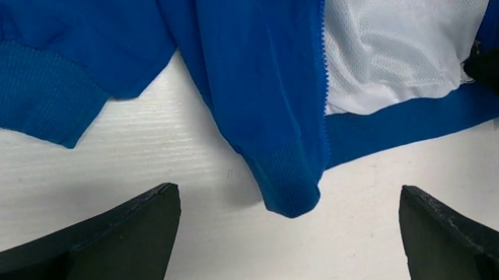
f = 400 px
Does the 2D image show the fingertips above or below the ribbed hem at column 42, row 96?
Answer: below
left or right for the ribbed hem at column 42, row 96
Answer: left
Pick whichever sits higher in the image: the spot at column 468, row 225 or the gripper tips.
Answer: the gripper tips
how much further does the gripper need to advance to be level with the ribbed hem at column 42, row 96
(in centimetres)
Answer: 6.4
